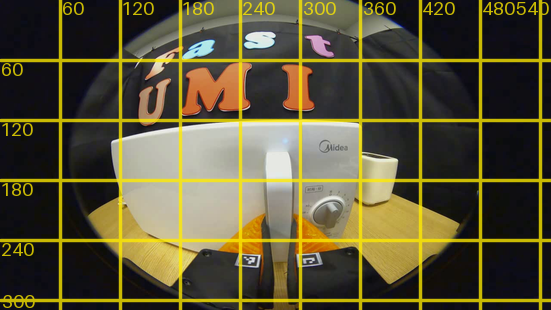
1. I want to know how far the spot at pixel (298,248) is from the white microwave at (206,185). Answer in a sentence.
The distance separating the spot at pixel (298,248) and the white microwave at (206,185) is roughly 0.112 metres.
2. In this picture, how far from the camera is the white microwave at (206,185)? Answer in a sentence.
The camera depth at the white microwave at (206,185) is 0.131 metres.
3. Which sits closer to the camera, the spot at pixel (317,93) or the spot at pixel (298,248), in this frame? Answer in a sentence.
Between the spot at pixel (317,93) and the spot at pixel (298,248), the one more in the foreground is the spot at pixel (298,248).
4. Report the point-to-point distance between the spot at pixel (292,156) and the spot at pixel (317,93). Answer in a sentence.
Going straight from the spot at pixel (292,156) to the spot at pixel (317,93) covers 0.649 metres.
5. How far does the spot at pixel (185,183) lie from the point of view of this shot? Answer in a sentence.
From the lens, the spot at pixel (185,183) is about 0.131 metres away.
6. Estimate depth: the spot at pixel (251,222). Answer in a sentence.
The distance from the camera to the spot at pixel (251,222) is 0.117 metres.
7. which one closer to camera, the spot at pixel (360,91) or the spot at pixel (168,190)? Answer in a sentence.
Comparing the spot at pixel (360,91) with the spot at pixel (168,190), the nearer to the camera is the spot at pixel (168,190).
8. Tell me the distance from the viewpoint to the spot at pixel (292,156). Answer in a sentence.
The spot at pixel (292,156) sits 0.127 metres from the camera.
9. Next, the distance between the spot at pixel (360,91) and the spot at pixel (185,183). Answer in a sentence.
A string stretched from the spot at pixel (360,91) to the spot at pixel (185,183) would measure 0.918 metres.
